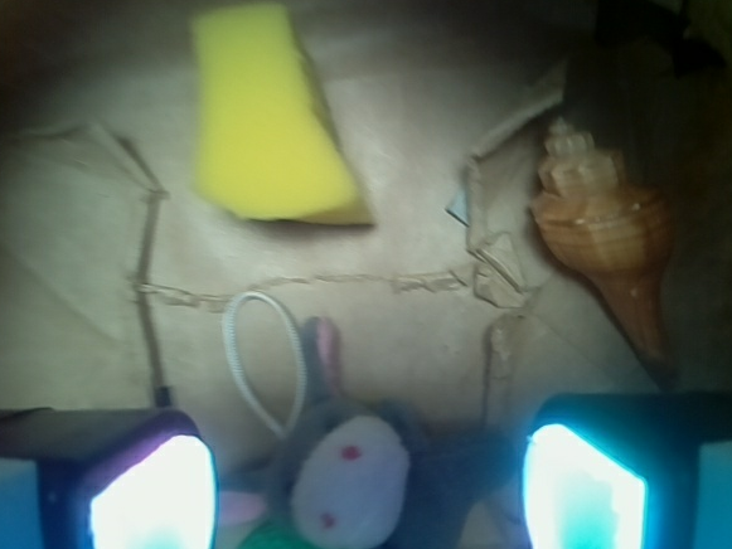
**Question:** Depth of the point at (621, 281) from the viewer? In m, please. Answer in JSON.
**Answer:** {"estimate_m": 0.111}

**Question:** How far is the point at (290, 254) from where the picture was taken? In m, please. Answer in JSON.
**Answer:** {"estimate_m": 0.133}

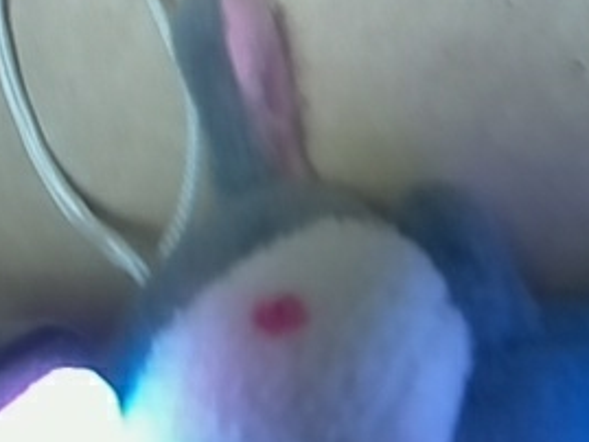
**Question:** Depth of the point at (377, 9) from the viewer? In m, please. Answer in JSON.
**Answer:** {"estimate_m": 0.082}

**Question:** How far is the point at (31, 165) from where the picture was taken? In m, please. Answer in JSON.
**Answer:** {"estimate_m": 0.093}

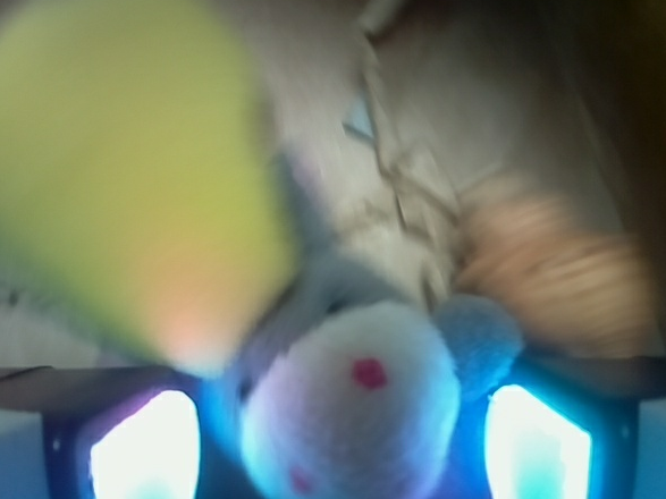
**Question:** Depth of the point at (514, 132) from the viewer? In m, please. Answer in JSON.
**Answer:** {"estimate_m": 0.089}

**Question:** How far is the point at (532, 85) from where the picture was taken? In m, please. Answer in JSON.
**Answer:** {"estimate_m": 0.089}

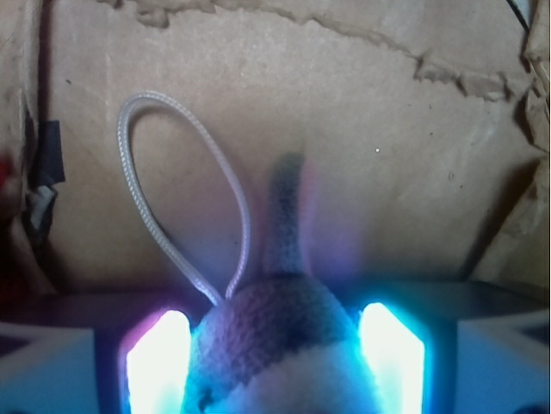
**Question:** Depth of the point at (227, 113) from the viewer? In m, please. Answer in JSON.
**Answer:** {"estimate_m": 0.061}

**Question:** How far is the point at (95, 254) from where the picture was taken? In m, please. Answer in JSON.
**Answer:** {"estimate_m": 0.068}

